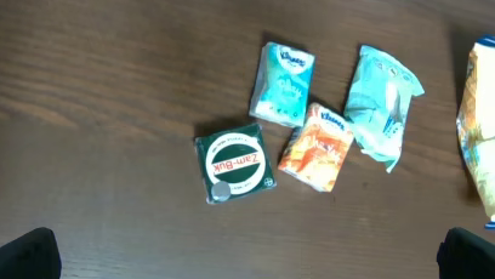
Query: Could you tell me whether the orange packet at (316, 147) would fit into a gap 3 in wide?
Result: Yes.
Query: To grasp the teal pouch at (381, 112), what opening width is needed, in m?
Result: 0.061 m.
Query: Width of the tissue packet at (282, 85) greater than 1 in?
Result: Yes.
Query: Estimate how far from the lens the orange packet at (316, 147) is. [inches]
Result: 14.8 in.
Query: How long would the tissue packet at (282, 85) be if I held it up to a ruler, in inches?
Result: 3.0 in.
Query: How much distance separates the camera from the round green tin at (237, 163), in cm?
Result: 36.3 cm.
